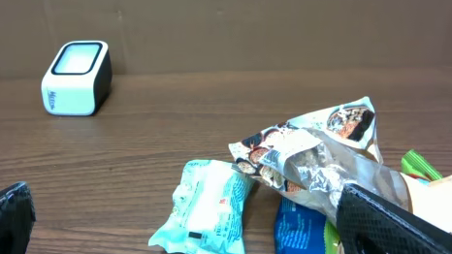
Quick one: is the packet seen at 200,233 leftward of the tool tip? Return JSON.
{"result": false}
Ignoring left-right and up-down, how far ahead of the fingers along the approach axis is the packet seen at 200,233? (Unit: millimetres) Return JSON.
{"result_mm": 109}
